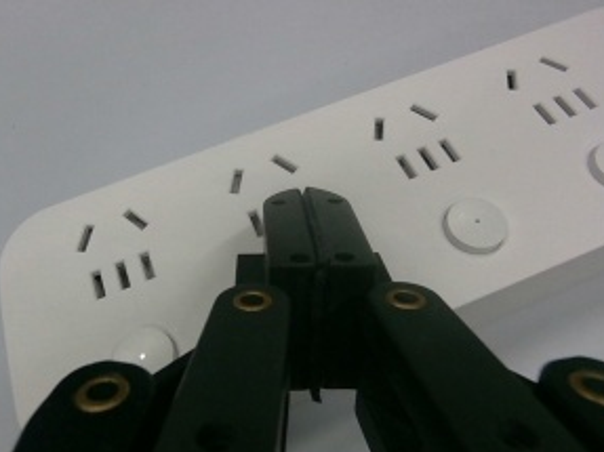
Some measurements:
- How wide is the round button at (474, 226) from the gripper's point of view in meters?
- It measures about 0.014 meters.
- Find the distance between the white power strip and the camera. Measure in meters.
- Approximately 0.119 meters.
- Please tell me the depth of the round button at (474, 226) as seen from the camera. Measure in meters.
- Estimated at 0.111 meters.
